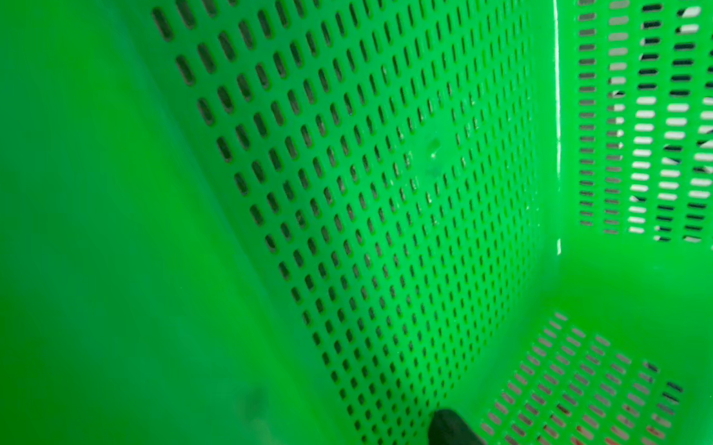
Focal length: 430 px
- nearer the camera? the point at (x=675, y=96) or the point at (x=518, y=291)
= point at (x=675, y=96)
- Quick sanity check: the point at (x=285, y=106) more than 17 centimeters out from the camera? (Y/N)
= N.
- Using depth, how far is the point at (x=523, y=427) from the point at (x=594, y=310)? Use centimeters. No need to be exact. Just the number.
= 9
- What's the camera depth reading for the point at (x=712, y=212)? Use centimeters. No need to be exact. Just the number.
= 25
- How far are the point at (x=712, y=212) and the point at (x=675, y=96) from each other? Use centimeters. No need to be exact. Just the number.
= 6
